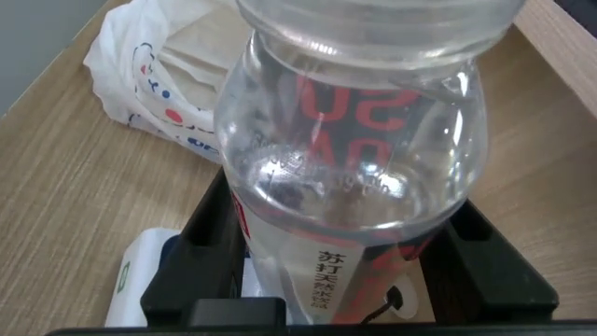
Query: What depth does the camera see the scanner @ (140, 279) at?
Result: 16.5 cm
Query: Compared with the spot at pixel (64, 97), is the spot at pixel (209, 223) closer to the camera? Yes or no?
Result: yes
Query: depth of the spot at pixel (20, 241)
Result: 18.5 cm
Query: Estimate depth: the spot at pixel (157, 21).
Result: 24.0 cm
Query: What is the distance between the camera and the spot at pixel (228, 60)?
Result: 36.6 cm
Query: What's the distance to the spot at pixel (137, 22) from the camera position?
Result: 24.1 cm
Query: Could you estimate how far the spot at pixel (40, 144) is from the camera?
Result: 21.9 cm
